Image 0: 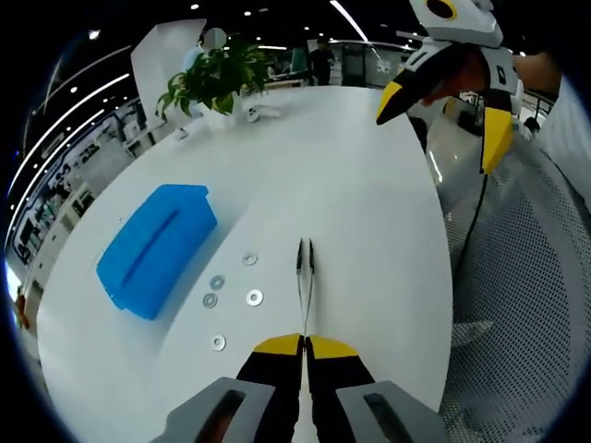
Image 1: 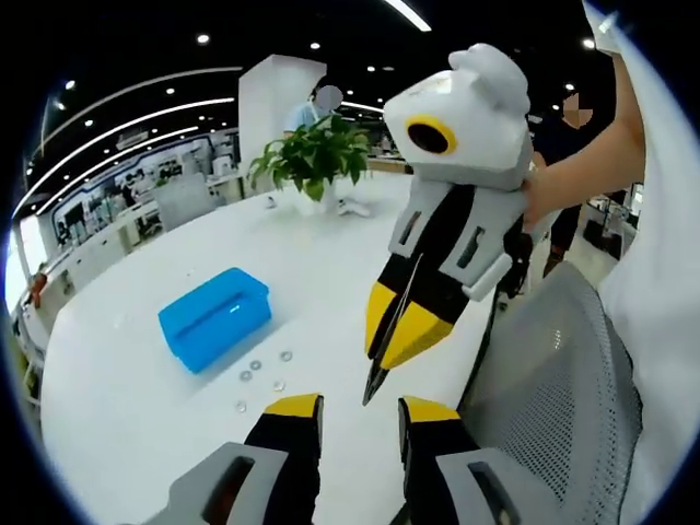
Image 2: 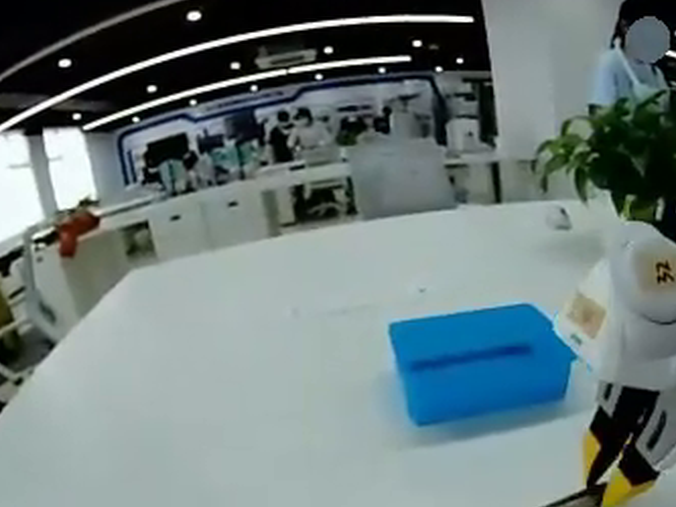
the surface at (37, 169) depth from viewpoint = 506.5 cm
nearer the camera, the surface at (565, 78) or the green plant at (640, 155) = the green plant at (640, 155)
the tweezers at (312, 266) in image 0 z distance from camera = 18.4 cm
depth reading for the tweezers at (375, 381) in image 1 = 14.4 cm
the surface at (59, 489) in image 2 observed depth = 31.9 cm
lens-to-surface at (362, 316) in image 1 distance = 34.2 cm
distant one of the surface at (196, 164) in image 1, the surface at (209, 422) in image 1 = the surface at (196, 164) in image 1
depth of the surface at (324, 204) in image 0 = 24.3 cm
